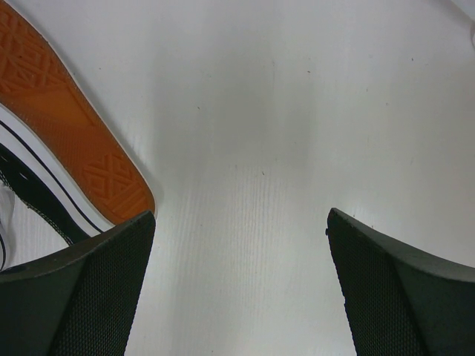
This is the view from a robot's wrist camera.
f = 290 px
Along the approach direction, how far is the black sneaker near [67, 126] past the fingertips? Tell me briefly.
Approximately 8.3 cm.
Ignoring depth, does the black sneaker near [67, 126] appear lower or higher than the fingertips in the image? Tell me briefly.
In the image, the black sneaker near [67, 126] appears higher than the fingertips.
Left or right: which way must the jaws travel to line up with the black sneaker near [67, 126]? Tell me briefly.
For the black sneaker near [67, 126], it's left.
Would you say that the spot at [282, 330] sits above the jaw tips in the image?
No.
